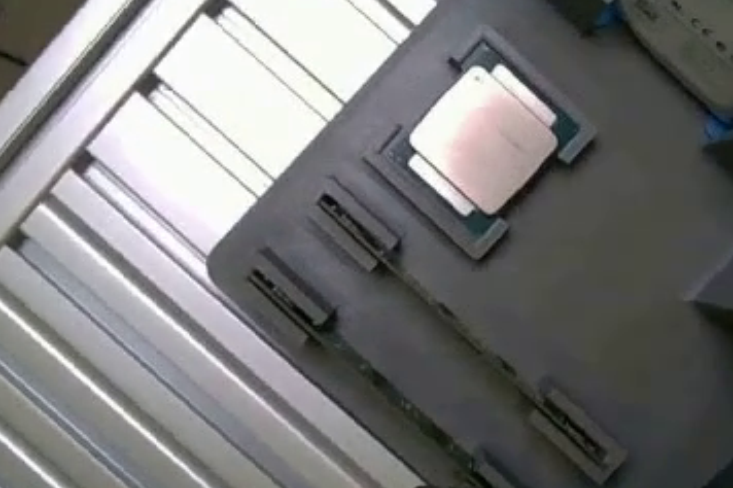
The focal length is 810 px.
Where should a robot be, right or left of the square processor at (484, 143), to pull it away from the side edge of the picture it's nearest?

left

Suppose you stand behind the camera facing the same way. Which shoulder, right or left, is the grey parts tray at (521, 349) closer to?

right

